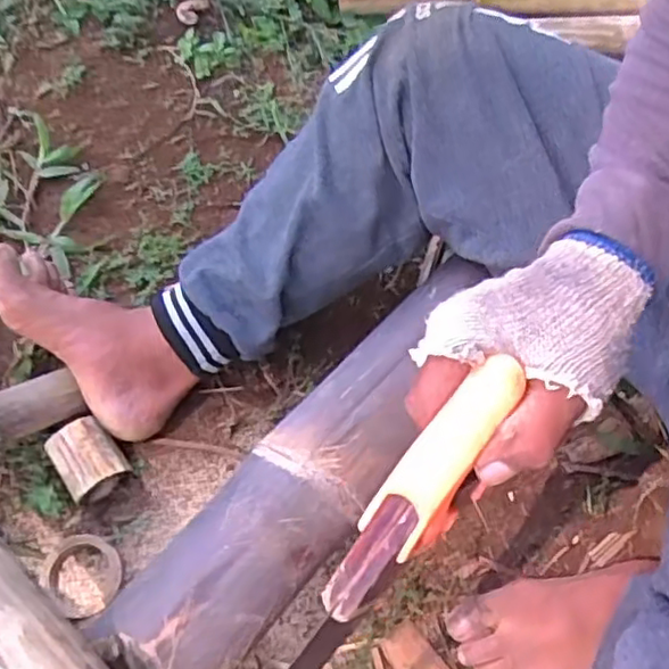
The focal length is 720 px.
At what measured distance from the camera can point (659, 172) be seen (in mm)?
331

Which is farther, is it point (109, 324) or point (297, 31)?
point (297, 31)

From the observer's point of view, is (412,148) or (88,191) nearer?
(412,148)

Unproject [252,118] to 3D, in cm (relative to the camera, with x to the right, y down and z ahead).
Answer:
(-9.0, -24.5, 83.6)

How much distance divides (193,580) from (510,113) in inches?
15.45

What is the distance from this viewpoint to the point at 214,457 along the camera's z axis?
2.267 ft

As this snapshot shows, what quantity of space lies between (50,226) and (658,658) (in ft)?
2.420

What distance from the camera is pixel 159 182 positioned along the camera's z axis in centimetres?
82.6

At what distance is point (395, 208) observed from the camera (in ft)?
1.948

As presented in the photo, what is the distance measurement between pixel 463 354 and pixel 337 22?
678 mm

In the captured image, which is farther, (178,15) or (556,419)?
(178,15)

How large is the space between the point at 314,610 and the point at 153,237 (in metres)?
0.416

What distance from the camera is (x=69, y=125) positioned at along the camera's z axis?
2.867 feet

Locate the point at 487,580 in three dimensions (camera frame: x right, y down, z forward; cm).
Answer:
(13.1, 20.9, 60.3)

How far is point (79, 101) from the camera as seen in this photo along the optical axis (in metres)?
0.882

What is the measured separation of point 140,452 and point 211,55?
0.467m

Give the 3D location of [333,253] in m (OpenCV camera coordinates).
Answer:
(0.001, -0.068, 0.608)

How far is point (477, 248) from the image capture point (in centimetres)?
54.4

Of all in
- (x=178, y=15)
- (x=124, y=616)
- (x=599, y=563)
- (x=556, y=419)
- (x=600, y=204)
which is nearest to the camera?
(x=556, y=419)

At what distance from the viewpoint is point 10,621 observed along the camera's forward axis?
1.521 feet

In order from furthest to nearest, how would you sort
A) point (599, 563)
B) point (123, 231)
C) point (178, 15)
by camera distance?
1. point (178, 15)
2. point (123, 231)
3. point (599, 563)

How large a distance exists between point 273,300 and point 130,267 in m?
0.233

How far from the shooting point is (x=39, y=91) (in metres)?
0.905
